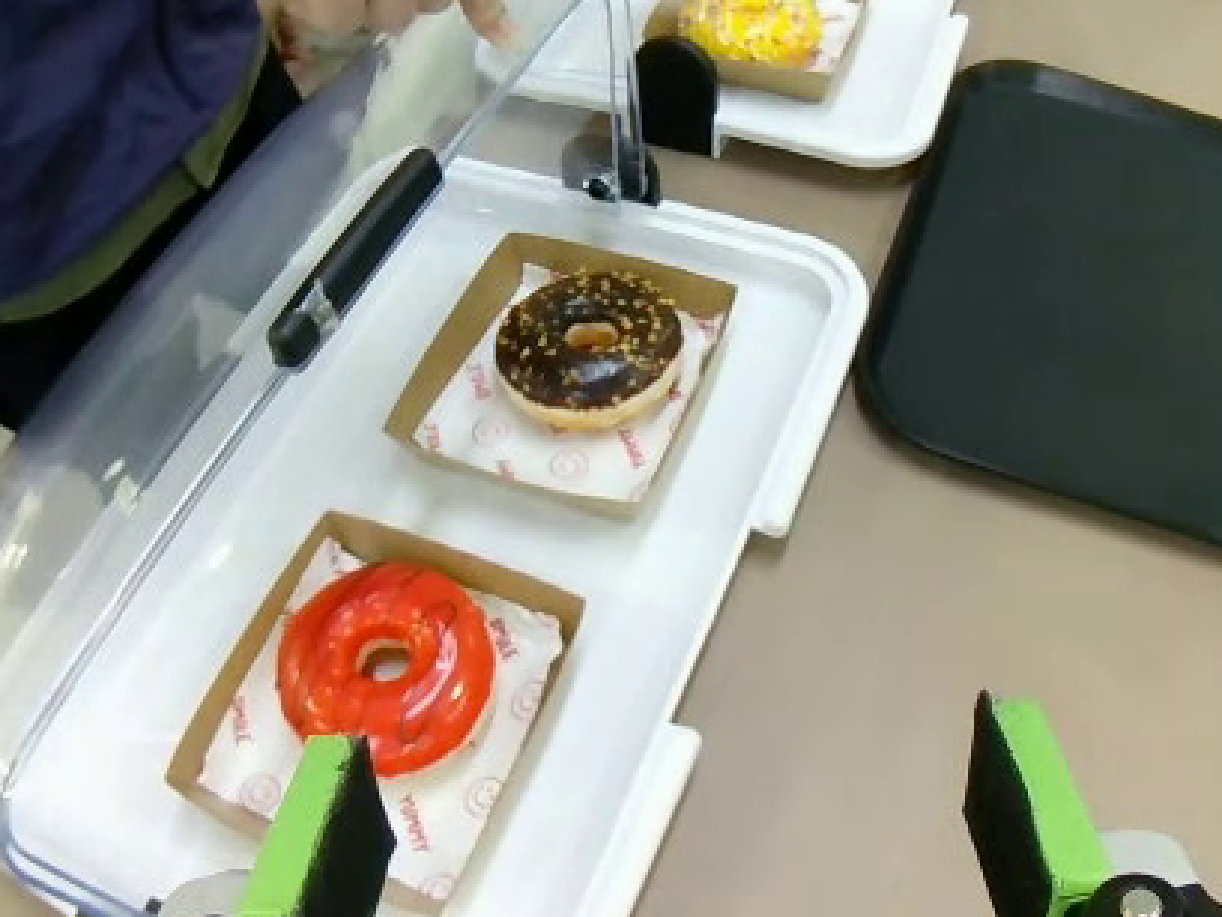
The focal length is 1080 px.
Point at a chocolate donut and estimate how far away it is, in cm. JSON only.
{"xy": [587, 353], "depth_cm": 53.1}
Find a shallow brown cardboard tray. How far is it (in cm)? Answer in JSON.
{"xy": [694, 294], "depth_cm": 55.7}
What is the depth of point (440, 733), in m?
0.416
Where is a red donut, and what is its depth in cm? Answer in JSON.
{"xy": [395, 607], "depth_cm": 44.3}
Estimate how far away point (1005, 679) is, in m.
0.446
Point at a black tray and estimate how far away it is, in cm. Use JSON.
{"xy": [1100, 324], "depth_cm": 55.4}
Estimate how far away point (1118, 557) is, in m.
0.475
